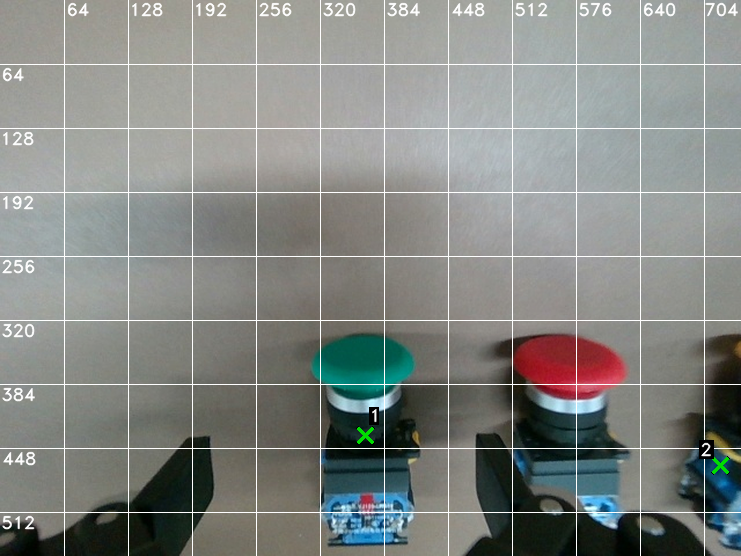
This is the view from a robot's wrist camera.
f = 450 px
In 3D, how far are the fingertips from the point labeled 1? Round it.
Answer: The fingertips are 1 cm from the point labeled 1.
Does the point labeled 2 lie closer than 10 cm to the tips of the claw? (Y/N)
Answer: N
